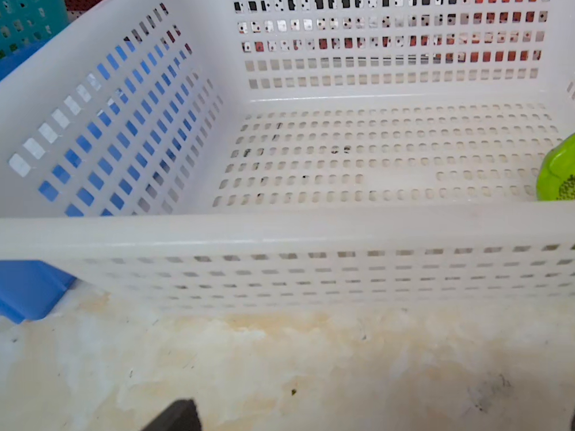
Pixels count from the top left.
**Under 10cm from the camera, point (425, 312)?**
no

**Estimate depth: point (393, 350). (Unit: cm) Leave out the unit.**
19.1

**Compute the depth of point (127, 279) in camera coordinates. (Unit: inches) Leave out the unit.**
7.3

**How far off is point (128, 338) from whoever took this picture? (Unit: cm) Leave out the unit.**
23.3

